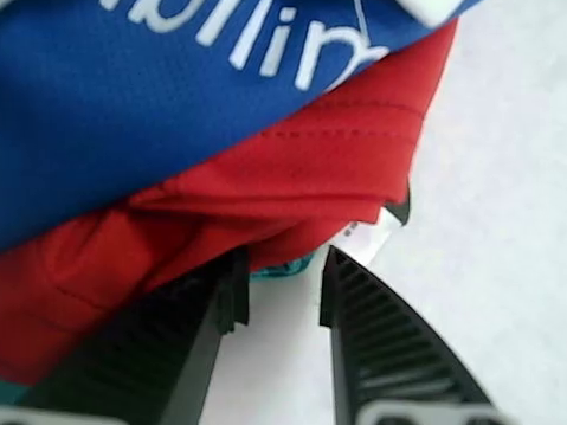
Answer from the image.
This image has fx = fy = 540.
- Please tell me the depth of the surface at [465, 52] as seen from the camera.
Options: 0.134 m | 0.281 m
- 0.134 m
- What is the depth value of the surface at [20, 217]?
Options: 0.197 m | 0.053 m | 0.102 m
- 0.102 m
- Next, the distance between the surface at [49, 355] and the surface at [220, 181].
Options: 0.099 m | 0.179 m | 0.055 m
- 0.055 m
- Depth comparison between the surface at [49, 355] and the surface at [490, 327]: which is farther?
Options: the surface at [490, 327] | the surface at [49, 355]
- the surface at [490, 327]
